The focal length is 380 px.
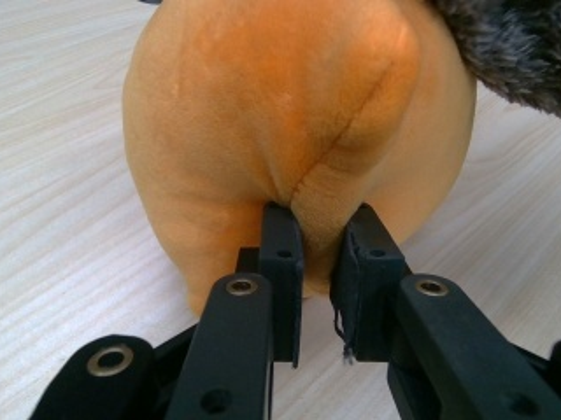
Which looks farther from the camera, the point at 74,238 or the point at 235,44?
the point at 74,238

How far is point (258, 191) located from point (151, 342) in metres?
0.098

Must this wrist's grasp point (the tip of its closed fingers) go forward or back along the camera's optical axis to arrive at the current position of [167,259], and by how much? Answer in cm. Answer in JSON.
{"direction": "forward", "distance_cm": 6.0}

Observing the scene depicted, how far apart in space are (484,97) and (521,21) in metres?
0.198

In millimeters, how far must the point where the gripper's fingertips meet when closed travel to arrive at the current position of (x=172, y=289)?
82

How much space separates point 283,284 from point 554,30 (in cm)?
8.8

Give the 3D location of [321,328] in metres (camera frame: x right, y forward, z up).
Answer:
(0.018, 0.162, -0.051)

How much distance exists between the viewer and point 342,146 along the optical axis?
0.070 metres

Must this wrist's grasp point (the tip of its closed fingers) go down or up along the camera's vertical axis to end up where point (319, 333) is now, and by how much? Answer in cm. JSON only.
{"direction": "down", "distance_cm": 4.5}

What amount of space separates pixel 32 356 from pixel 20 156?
0.108 m

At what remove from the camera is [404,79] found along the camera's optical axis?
0.213 feet

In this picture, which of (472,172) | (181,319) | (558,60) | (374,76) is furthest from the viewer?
(472,172)

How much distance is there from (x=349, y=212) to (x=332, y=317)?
92mm

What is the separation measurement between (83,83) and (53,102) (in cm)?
2.3

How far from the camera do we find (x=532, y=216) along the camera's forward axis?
207 mm

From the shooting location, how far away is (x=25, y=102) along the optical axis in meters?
0.222

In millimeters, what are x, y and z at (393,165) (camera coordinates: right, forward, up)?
(25, 85, 10)

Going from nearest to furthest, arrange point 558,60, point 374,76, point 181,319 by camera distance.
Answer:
point 374,76, point 558,60, point 181,319

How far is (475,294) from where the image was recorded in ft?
0.580

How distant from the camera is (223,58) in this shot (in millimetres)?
71

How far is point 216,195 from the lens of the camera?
0.090 m

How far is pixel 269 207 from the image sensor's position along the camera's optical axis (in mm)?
90

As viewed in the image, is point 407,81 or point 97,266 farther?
point 97,266

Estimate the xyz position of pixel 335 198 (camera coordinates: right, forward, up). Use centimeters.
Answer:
(1.2, 8.0, 0.2)

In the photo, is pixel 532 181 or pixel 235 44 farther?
pixel 532 181

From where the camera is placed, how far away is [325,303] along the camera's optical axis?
0.169 m

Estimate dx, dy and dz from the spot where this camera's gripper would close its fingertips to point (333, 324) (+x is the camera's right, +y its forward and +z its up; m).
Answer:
(0.012, 0.044, -0.040)
